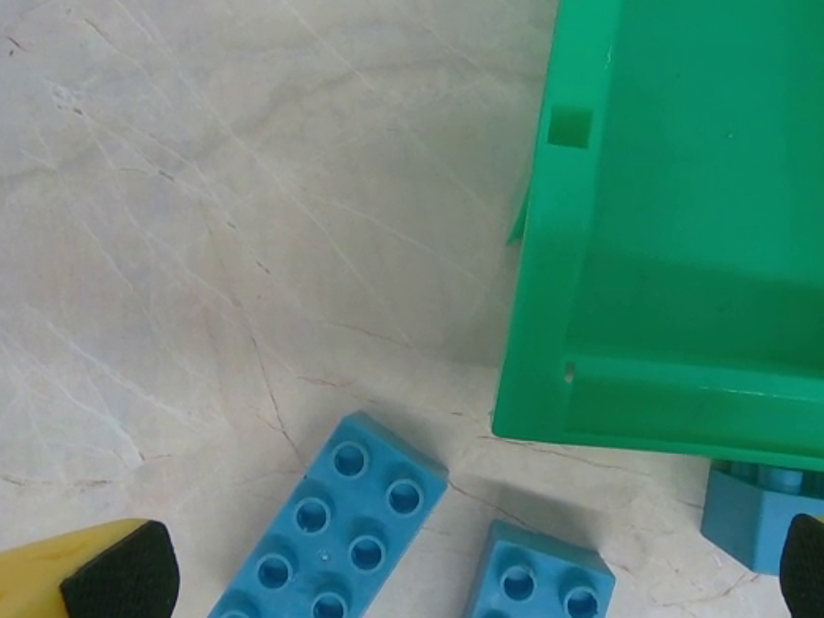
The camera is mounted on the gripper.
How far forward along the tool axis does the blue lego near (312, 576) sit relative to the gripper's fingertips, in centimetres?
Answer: Measured along the approach axis, the fingertips are short of the blue lego near (312, 576) by 4.0 centimetres.
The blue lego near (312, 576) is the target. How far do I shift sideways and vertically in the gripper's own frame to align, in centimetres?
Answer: Aligning the claw with the blue lego near (312, 576) in the tool frame takes 4.0 centimetres to the left and 5.1 centimetres down.
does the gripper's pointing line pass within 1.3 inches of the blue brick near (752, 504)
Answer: No.
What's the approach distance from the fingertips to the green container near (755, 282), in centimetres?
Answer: The remaining forward travel before the fingers are even with the green container near (755, 282) is 9.4 centimetres.
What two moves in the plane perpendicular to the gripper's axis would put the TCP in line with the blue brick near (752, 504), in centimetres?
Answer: To center the blue brick near (752, 504) on the tool axis, the gripper moves 6.6 centimetres to the right and 3.3 centimetres down.
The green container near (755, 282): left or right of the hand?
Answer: Relative to the gripper, the green container near (755, 282) is on the right.
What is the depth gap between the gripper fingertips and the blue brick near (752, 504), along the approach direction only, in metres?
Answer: Projected onto the approach axis, the distance from the fingertips to the blue brick near (752, 504) comes to 0.045 metres.
